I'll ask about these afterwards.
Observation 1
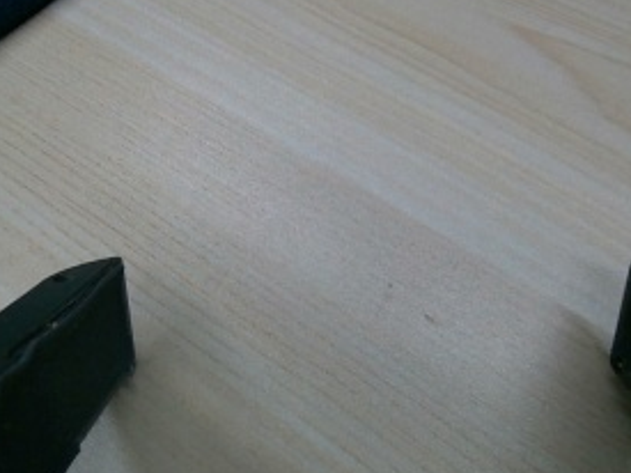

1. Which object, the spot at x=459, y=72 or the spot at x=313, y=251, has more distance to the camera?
The spot at x=459, y=72
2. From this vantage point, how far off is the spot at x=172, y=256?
~4.4 inches
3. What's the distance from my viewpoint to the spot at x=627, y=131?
~4.9 inches
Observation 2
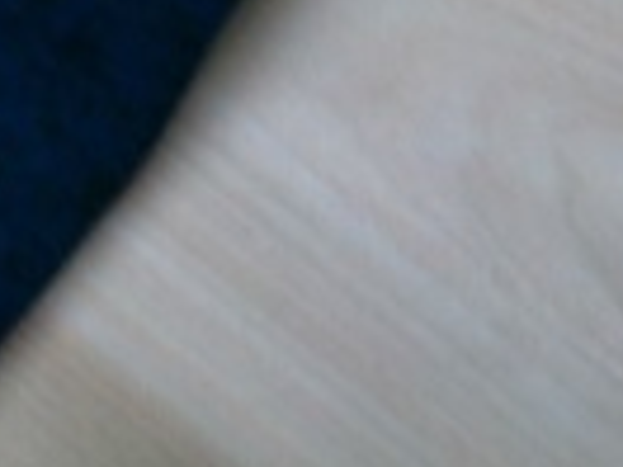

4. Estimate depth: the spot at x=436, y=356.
~5.8 inches
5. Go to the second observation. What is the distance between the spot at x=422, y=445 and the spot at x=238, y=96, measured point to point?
~2.3 inches
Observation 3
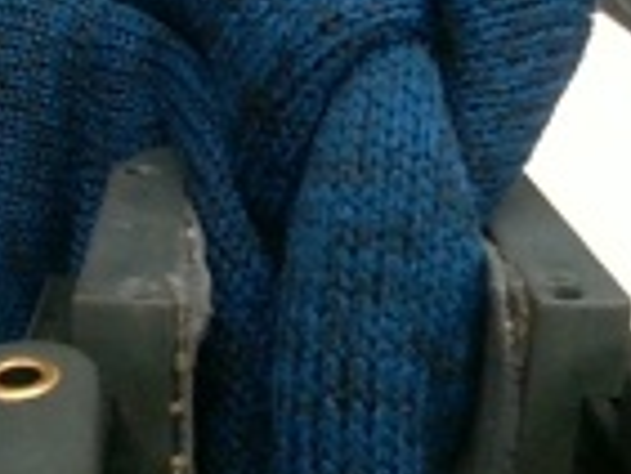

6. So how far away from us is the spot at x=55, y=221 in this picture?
~4.1 inches
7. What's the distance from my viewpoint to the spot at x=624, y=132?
~16.7 inches
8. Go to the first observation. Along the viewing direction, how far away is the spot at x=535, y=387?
~3.8 inches
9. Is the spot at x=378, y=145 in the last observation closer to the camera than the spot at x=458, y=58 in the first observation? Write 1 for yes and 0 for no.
1
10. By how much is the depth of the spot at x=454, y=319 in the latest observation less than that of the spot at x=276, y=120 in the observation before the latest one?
3.0 inches
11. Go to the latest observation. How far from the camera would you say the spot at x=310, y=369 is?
~3.2 inches
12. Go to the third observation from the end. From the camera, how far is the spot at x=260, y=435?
~3.7 inches
